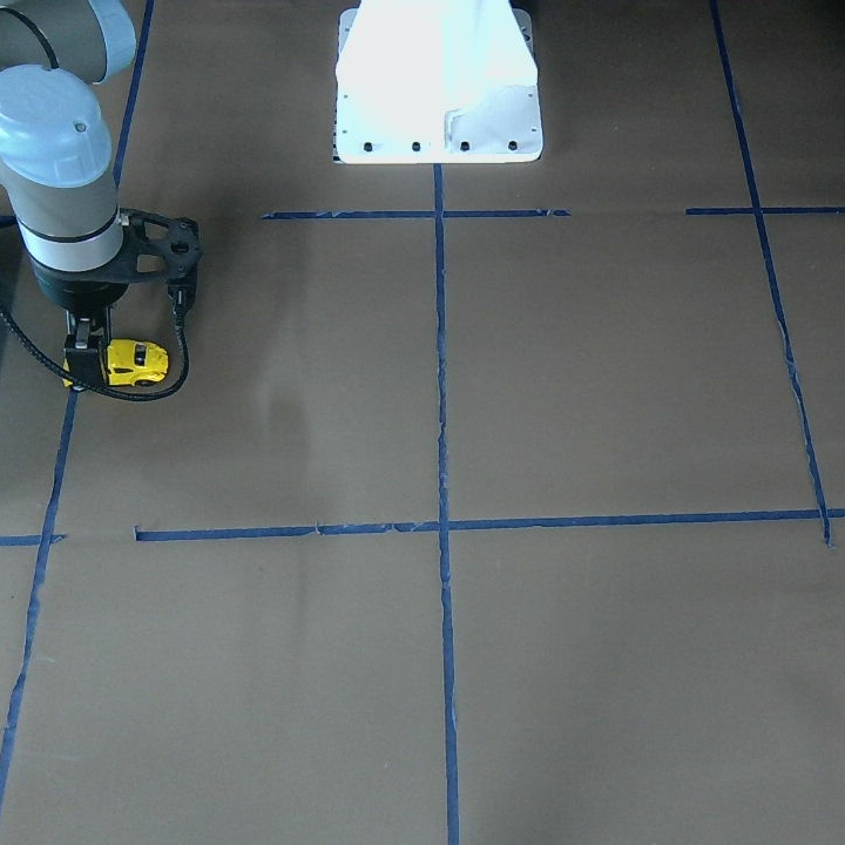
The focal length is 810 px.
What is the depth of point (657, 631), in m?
0.80
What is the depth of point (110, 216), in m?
0.65
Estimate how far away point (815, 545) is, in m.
0.84
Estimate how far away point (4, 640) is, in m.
0.77
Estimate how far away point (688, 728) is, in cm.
76.0
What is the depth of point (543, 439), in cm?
87.8
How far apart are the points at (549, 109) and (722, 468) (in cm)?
52.9
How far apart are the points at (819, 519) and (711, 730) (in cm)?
25.0
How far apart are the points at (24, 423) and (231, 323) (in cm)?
23.7
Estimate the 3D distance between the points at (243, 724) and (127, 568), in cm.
19.8
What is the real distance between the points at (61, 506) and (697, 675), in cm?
65.8
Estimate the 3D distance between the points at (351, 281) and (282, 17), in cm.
44.9
